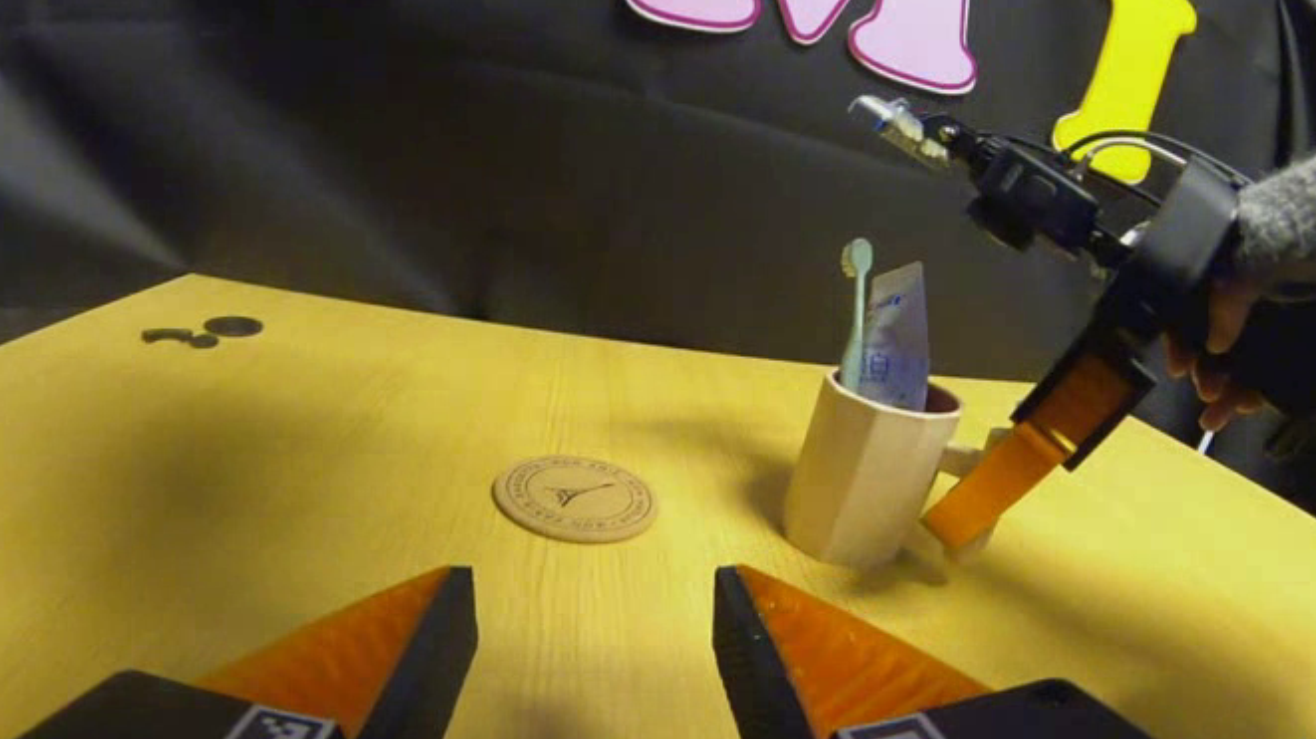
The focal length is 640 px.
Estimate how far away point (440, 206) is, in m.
0.552
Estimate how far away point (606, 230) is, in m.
0.571
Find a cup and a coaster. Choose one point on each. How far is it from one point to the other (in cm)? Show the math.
Cup: pixel (857, 469), depth ≈ 27.2 cm
Coaster: pixel (578, 498), depth ≈ 31.1 cm
Difference across the image ≈ 13.4 cm
Depth difference = 31.1 - 27.2 = 3.9 cm
Straight-line distance = sqrt(difference across the image^2 + depth difference^2) = sqrt(13.4^2 + 3.9^2) = 14.0 cm
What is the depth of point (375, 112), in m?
0.506
